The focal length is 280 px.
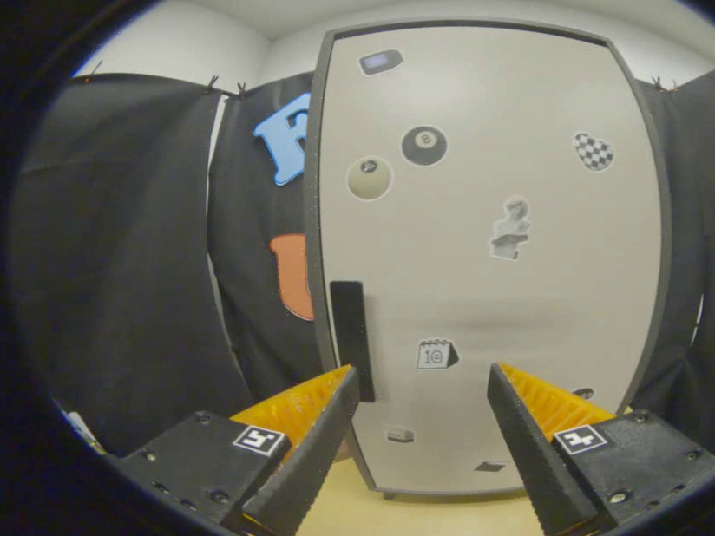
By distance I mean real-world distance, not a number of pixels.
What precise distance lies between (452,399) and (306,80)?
1.202 m

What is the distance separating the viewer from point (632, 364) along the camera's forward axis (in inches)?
7.73

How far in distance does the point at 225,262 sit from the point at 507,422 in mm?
1052

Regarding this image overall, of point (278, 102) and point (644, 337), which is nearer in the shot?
point (644, 337)

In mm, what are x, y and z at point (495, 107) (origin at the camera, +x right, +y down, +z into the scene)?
(125, -182, 211)

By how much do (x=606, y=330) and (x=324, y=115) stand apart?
41.0 centimetres

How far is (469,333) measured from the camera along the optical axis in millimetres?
257

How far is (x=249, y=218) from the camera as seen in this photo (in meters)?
0.957

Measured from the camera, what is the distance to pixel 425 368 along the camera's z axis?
279 mm

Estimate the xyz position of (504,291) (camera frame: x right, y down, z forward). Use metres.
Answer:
(0.136, 0.026, 0.240)

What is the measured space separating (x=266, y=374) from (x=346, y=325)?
0.891 metres

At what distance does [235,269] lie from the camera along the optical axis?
3.199ft

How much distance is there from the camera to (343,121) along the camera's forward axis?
268 millimetres

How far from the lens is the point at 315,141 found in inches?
11.18

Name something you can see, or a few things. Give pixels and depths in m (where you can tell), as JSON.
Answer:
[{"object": "black vertical handle", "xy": [351, 338], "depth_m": 0.284}, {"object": "light wooden floor", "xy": [417, 525]}, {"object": "shoe cabinet", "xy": [492, 256], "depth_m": 0.238}]

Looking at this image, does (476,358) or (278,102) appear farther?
(278,102)

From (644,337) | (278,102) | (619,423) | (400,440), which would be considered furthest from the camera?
(278,102)

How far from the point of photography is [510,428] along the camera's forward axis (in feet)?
0.292
